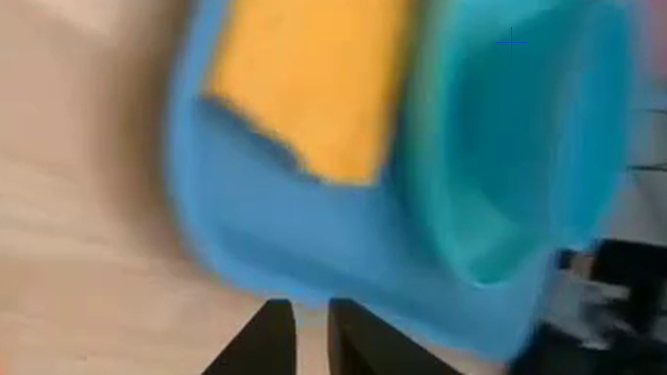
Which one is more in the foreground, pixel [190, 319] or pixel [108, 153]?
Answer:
pixel [108, 153]
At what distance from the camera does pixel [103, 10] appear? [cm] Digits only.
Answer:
22.9
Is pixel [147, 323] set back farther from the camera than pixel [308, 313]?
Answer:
No.
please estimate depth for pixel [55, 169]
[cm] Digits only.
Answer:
21.9
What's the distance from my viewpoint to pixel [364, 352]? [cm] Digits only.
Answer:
8.4
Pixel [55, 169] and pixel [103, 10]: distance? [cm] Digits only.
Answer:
6.3
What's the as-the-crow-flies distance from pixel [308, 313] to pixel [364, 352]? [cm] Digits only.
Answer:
29.0
